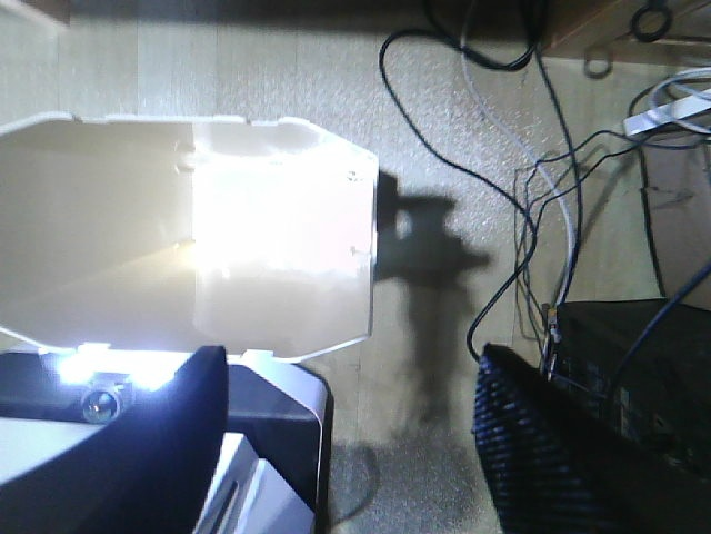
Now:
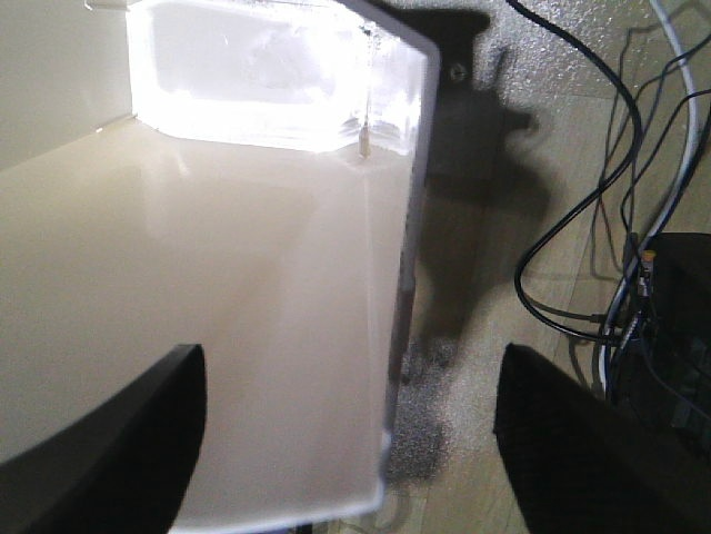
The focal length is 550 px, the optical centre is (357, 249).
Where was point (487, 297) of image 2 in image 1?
[449, 359]
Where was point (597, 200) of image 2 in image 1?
[515, 281]
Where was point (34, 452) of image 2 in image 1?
on the gripper
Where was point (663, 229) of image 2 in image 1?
[565, 300]
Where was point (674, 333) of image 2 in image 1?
[577, 363]
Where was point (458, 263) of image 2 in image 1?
[425, 333]
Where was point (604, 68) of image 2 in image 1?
[504, 194]
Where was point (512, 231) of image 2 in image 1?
[461, 307]
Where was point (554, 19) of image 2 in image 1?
[467, 166]
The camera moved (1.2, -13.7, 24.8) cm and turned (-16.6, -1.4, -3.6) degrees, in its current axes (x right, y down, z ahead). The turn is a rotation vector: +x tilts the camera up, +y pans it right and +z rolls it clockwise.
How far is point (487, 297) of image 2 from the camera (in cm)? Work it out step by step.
Match in image 1: (449, 359)
Lens distortion: small
Without the rotation = (449, 359) rotated by (16.6, 1.4, 3.6) degrees = (459, 204)
Parallax in y = 204 - 297 = -93 px
Pixels from centre = 204 - 249 = -45 px
Depth = (focal length · move down - pixels from centre · move ahead) / parallax = (550 · (-13.7) - (-45) · 24.8) / (-93) = (-7535 - (-1116)) / (-93) = -6419 / (-93) = 69.0 cm
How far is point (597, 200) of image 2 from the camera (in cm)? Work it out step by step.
Match in image 1: (515, 281)
Lens distortion: small
Without the rotation = (515, 281) rotated by (16.6, 1.4, 3.6) degrees = (536, 130)
Parallax in y = 130 - 200 = -70 px
Pixels from centre = 130 - 249 = -119 px
Depth = (focal length · move down - pixels from centre · move ahead) / parallax = (550 · (-13.7) - (-119) · 24.8) / (-70) = (-7535 - (-2951.2)) / (-70) = -4583.8 / (-70) = 65.5 cm
